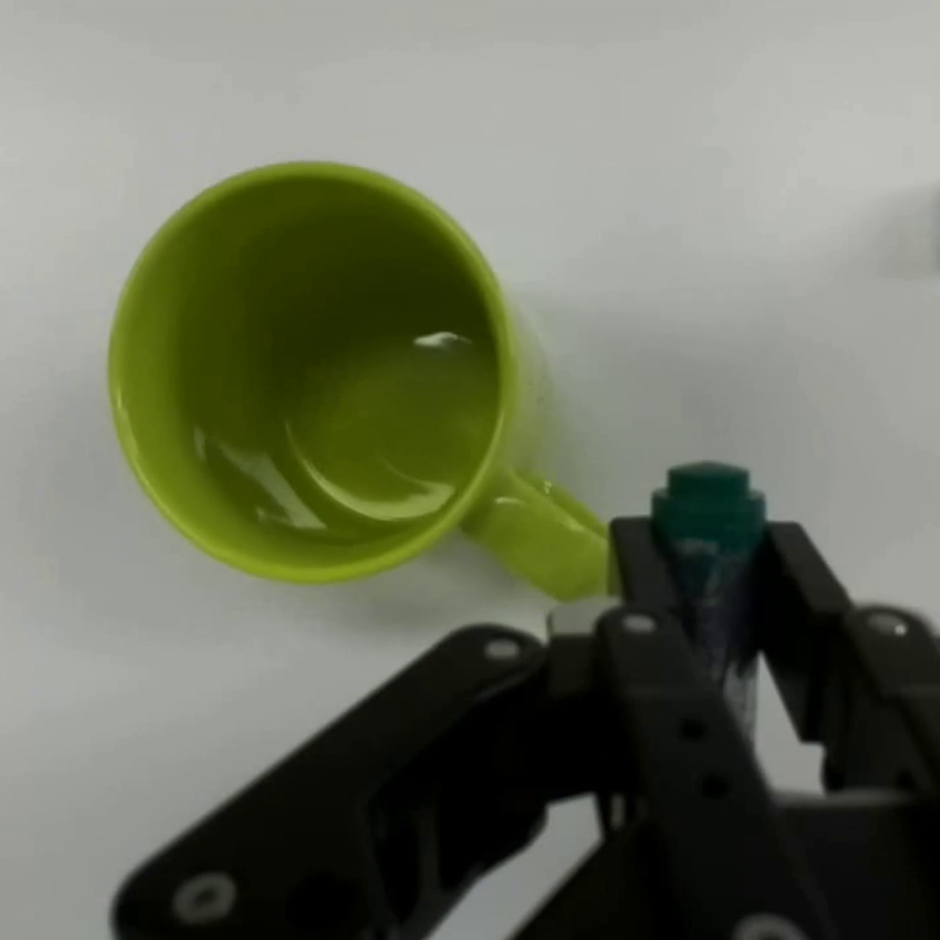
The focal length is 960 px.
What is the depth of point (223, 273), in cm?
21.9
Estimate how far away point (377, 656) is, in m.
0.292
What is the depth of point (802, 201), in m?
0.278
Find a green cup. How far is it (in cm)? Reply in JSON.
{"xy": [329, 376], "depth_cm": 28.3}
